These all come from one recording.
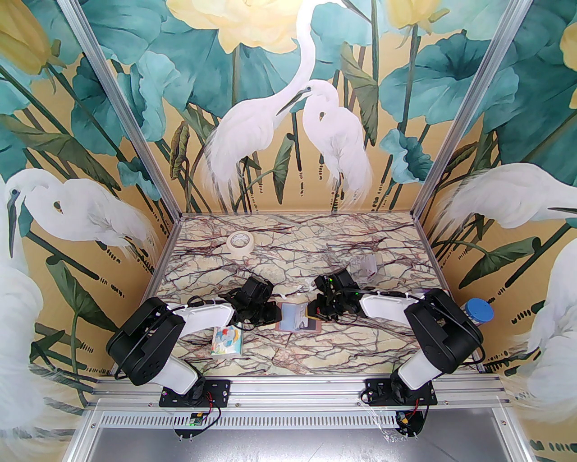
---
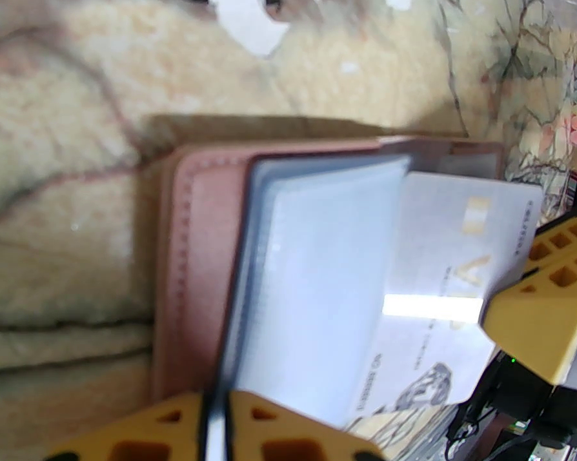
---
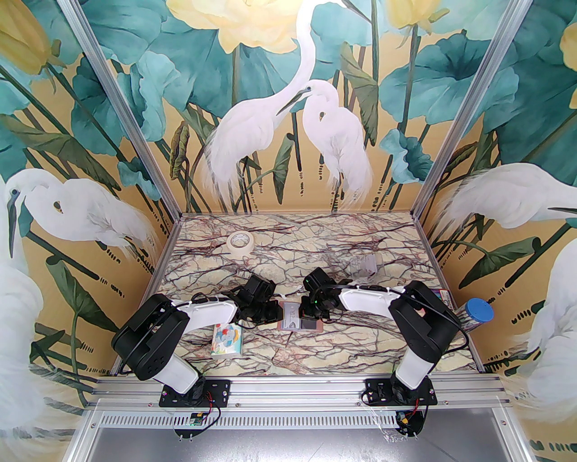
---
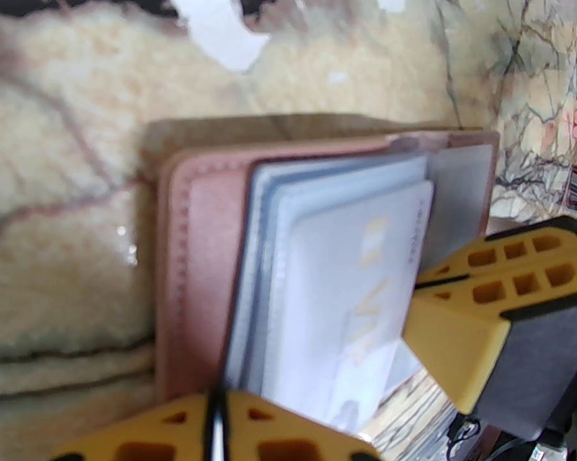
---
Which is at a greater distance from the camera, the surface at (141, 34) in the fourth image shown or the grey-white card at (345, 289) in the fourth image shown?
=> The grey-white card at (345, 289) in the fourth image shown is farther.
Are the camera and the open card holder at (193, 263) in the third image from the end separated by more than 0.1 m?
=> No.
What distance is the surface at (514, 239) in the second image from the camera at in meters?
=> I'd say 0.122 m.
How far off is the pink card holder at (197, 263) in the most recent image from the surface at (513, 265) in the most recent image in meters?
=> That's roughly 0.095 m.
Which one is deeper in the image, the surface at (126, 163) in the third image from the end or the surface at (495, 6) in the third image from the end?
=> Farther: the surface at (495, 6) in the third image from the end
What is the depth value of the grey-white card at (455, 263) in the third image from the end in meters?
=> 0.121 m.
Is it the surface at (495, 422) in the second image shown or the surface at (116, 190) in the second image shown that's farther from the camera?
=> The surface at (495, 422) in the second image shown is more distant.
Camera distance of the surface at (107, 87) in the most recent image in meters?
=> Maybe 0.058 m.
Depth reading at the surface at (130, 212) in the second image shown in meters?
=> It's about 0.070 m away.
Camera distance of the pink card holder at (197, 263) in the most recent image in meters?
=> About 0.074 m from the camera.
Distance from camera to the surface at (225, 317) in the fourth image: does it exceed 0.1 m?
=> No.
